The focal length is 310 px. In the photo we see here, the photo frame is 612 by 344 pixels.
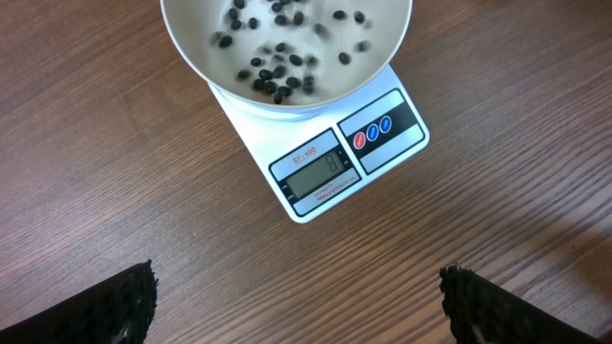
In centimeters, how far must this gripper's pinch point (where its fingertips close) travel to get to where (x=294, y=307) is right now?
21.5

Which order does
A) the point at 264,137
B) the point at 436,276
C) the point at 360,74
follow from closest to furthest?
the point at 360,74 → the point at 264,137 → the point at 436,276

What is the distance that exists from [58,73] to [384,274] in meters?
0.367

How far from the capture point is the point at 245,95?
0.804 ft

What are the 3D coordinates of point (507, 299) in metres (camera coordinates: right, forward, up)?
(0.047, 0.072, -0.030)

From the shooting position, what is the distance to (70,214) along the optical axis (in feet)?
0.933

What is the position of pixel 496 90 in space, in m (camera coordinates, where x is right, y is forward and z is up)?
(0.195, 0.315, 0.085)

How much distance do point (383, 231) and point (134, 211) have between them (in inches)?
9.29

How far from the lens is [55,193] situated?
0.285 meters

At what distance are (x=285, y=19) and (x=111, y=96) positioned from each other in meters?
0.181

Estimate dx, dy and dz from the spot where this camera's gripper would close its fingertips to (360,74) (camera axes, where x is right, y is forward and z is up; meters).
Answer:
(0.043, 0.143, 0.109)

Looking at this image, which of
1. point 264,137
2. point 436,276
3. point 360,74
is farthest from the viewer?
point 436,276

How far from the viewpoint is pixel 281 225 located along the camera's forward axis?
0.963ft

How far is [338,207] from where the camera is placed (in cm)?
29.7

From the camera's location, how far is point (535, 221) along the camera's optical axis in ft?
1.008

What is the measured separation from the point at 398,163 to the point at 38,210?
13.20 inches

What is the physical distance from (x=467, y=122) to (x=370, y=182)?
11.7cm

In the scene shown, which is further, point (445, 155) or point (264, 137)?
point (445, 155)

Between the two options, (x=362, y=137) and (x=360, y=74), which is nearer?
(x=360, y=74)

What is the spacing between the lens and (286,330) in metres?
0.287

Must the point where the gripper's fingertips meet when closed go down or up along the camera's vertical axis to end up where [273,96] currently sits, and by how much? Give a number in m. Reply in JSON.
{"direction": "up", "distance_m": 0.098}

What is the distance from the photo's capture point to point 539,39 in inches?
12.68

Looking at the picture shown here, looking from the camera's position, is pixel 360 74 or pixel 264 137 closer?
pixel 360 74

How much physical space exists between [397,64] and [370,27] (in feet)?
0.245

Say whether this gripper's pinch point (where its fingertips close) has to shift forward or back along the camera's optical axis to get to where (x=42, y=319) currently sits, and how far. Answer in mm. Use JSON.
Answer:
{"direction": "back", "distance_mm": 35}

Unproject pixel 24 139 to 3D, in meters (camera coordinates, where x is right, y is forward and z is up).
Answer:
(-0.264, 0.288, 0.031)

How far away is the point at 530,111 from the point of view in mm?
316
